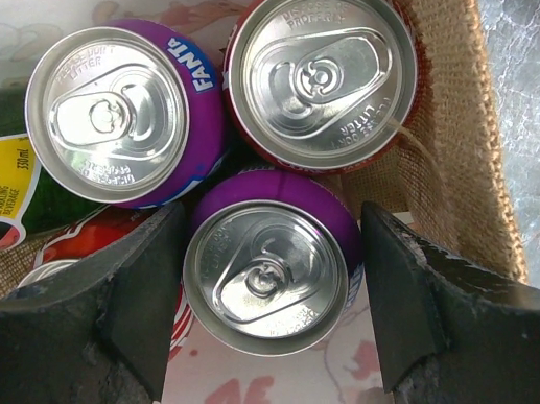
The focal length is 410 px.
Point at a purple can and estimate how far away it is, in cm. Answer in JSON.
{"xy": [272, 268], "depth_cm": 12.8}
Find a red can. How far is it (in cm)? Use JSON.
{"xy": [110, 223], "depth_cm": 14.6}
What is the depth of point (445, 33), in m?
0.092
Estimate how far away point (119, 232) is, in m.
0.144
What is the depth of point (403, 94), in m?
0.117
